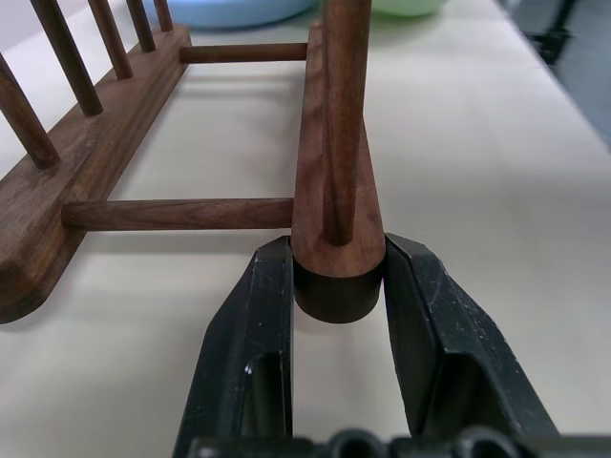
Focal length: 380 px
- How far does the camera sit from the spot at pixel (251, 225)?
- Depth: 11.9 cm.
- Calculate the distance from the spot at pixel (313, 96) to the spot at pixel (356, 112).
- My estimate is 9.7 cm.
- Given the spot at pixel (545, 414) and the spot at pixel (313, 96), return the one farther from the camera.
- The spot at pixel (313, 96).
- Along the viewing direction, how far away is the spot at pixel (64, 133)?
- 15.2 cm.
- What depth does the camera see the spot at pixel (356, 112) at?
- It's 6.7 cm away.
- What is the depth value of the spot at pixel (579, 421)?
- Depth: 9.8 cm.
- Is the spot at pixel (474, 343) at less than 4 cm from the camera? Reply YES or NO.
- NO.
